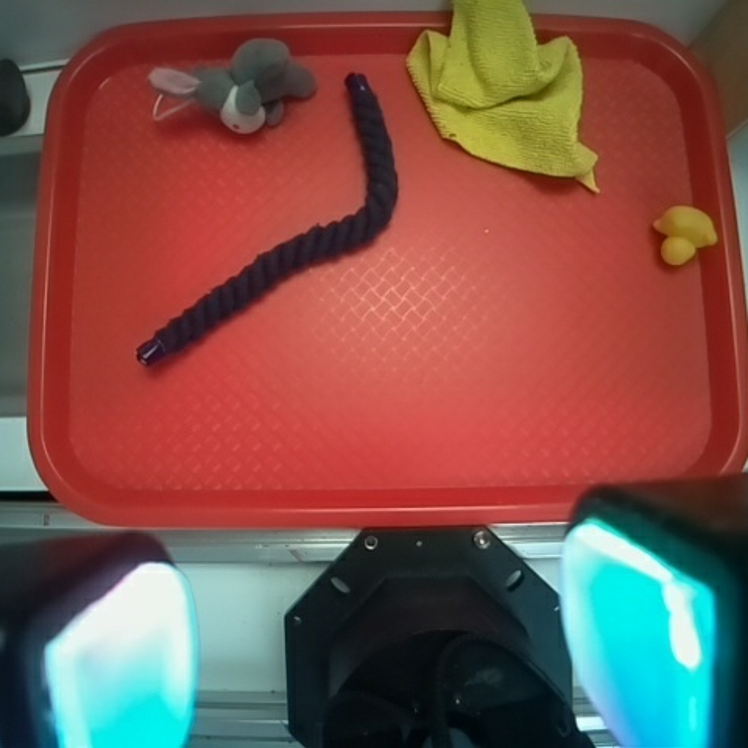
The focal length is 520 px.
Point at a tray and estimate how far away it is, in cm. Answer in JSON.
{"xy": [376, 466], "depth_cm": 28.7}
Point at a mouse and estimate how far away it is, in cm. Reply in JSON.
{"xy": [246, 88], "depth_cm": 27.0}
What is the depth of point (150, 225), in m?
0.296
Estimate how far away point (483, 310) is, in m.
0.296
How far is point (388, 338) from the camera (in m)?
0.293
